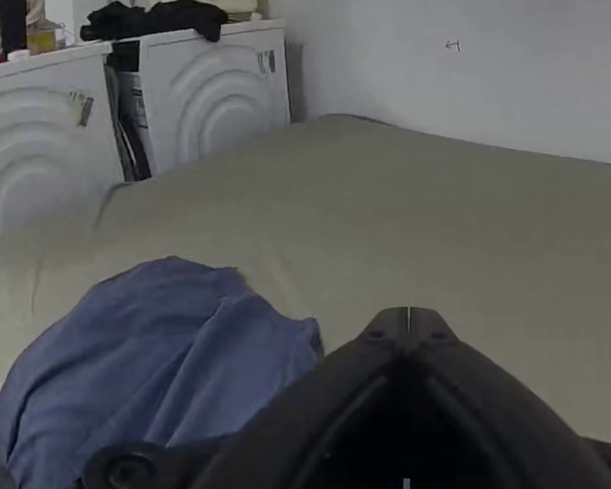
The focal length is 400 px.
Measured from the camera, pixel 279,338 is 48.1 centimeters away.
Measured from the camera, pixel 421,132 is 110.6 centimeters away.
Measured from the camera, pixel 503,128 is 100.9 centimeters away.
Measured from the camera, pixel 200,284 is 58.3 centimeters away.
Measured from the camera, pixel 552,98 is 86.7 centimeters away.
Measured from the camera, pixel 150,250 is 68.6 centimeters away.
